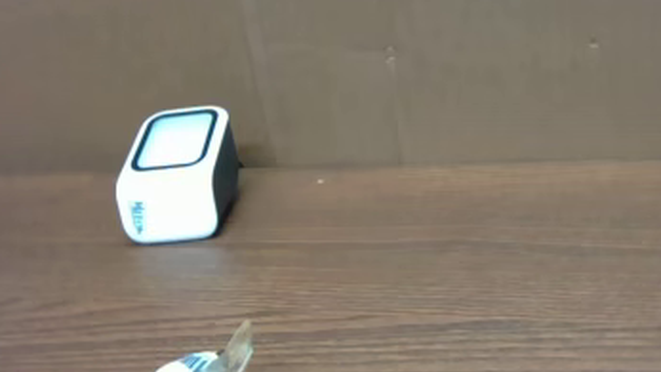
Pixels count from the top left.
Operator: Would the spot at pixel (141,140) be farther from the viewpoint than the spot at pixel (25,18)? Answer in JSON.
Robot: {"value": false}
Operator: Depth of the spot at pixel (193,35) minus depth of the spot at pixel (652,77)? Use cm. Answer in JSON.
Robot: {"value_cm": 14.3}
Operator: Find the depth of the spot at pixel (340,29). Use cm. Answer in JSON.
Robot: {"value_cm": 61.4}
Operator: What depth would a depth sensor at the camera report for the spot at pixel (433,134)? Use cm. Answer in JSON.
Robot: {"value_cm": 62.9}
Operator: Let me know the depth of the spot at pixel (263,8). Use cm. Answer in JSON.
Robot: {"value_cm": 63.2}
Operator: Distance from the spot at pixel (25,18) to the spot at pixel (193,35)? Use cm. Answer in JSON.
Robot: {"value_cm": 21.6}
